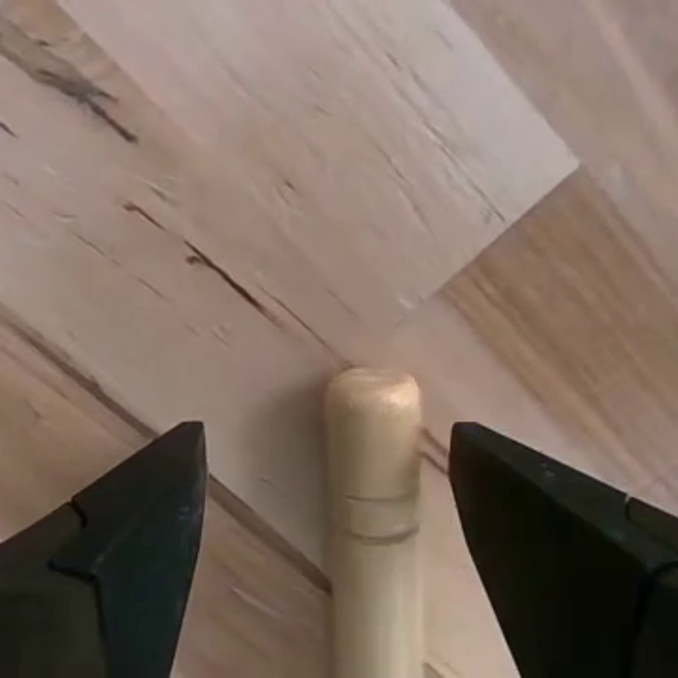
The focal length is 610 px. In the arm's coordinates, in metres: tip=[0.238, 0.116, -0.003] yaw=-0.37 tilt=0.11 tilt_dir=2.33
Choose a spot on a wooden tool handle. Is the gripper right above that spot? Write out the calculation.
Wooden tool handle: pixel (370, 494)
Where the gripper would land: (341, 442)
Gap right in the image ≈ 0.006 m
Gap up in the image ≈ -0.006 m
Image right, in the arm's axes = (cos(yaw), sin(yaw)) = (cos(-0.37), sin(-0.37)) = (0.932, -0.362)
Image up, in the arm's axes = (-sin(yaw), cos(yaw)) = (0.362, 0.932)
Move = gap right × image right + gap up × image up = 0.006 × (0.932, -0.362) + (-0.006) × (0.362, 0.932) = (0.003, -0.008) m
Target = tip + move = (0.238, 0.116) + (0.003, -0.008) = (0.241, 0.108) m
Length of the move = √(0.003² + (-0.008)²) = 0.009 m
Lined up (within 0.02 m)? 0.009 < 0.02, so yes
